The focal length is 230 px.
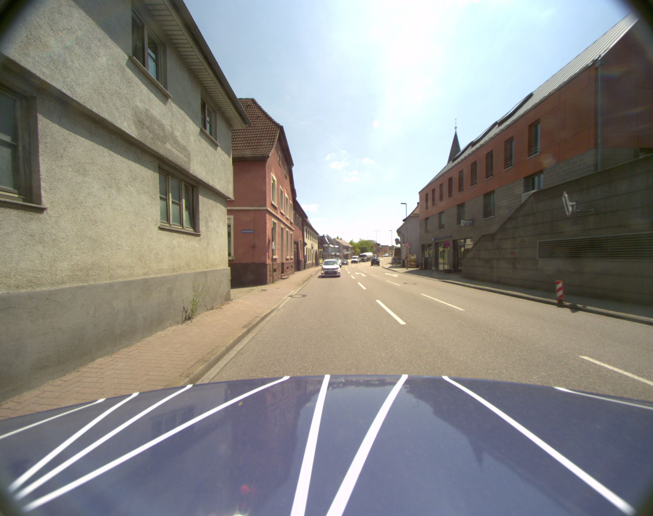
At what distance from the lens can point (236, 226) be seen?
471 inches

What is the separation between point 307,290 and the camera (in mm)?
12250

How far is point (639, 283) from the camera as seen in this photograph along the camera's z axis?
667cm

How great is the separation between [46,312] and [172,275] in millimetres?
2182

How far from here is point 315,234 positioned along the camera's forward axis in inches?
1611

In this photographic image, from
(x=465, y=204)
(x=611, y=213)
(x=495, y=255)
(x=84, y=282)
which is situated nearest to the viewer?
(x=84, y=282)

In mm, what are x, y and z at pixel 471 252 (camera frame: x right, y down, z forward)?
(9192, -524, 14649)

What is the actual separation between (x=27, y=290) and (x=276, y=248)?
1189cm

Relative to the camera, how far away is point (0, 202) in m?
2.33

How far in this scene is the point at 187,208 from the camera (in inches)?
222

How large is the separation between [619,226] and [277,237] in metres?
14.4

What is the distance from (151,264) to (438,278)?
17542mm

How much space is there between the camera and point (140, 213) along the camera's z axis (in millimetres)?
3967

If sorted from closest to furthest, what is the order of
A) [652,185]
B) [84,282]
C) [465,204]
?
[84,282], [652,185], [465,204]

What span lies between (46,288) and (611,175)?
1343cm

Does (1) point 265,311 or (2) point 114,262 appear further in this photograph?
(1) point 265,311

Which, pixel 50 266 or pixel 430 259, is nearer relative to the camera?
pixel 50 266

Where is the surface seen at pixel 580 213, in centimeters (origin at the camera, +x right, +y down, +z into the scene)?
(888, -164, 805)

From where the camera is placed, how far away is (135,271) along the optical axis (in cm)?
379

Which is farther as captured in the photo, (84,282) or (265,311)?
(265,311)

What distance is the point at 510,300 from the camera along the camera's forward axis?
29.0 ft

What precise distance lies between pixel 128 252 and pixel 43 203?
1202 millimetres

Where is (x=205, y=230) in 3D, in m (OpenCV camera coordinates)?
(-3.24, -0.79, 6.09)
